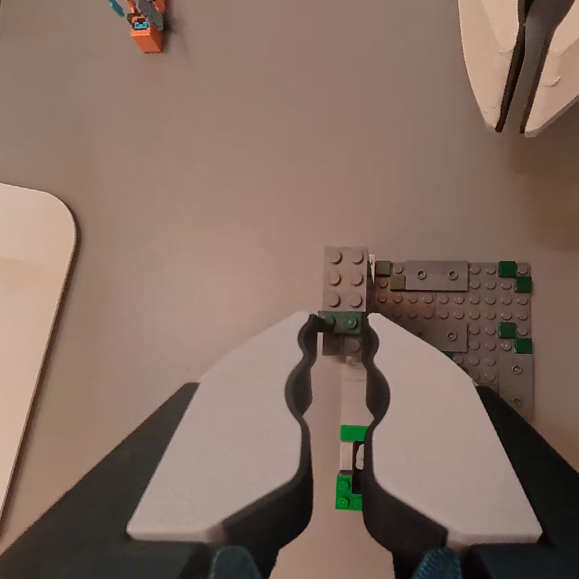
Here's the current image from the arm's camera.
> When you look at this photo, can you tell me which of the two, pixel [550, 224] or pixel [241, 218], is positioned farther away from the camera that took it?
pixel [241, 218]
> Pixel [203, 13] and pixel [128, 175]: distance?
around 0.110 m
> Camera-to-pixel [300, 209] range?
around 0.237 m
